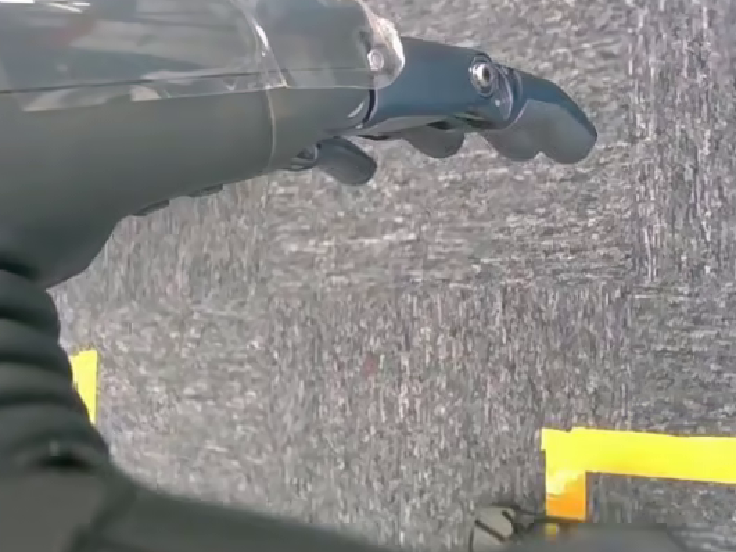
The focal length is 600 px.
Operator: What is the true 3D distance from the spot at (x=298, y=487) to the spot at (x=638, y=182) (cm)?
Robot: 45.0
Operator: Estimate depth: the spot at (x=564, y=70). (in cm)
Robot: 52.9
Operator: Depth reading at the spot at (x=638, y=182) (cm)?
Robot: 48.9
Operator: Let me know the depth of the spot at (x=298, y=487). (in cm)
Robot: 63.2
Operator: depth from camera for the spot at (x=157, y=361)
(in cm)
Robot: 75.2
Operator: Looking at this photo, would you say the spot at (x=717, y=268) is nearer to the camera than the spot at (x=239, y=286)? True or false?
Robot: True.
